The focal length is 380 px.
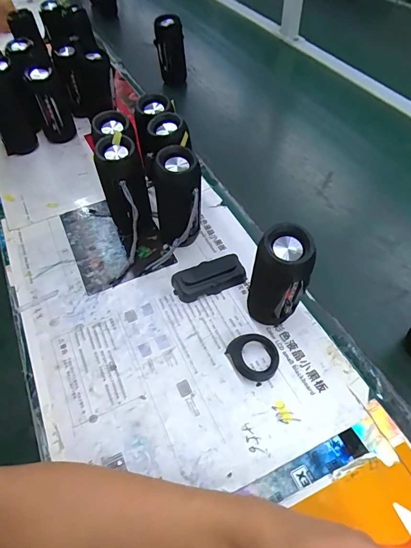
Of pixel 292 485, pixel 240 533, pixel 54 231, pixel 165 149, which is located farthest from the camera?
pixel 54 231

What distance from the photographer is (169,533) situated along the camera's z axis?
12.95 inches

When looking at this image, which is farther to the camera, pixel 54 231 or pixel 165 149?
pixel 54 231

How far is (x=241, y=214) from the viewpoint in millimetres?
658

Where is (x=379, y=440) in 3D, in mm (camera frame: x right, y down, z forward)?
(194, 186, 426)

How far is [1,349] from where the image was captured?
55.85 inches

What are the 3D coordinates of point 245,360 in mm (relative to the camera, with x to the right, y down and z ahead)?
(51, 112, 490)

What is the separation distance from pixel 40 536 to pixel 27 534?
0.01 metres

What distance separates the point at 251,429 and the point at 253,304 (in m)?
0.15

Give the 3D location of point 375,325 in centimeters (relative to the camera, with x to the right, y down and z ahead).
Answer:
(25.3, 7.7, 56.7)

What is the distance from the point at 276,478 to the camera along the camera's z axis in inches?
16.04

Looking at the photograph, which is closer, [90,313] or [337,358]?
[337,358]

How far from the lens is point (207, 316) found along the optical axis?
0.54 m

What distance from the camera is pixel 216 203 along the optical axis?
68.0 cm

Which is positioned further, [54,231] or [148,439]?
[54,231]

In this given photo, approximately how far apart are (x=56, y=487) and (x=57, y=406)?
13.3cm

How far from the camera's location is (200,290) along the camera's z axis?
55.4 centimetres

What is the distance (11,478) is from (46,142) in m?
0.69

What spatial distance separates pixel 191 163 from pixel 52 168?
39.5 cm

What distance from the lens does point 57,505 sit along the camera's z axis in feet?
1.11

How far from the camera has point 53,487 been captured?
34.8 cm

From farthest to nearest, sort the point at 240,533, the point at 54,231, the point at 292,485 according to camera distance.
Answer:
the point at 54,231
the point at 292,485
the point at 240,533

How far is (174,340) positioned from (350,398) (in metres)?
0.23
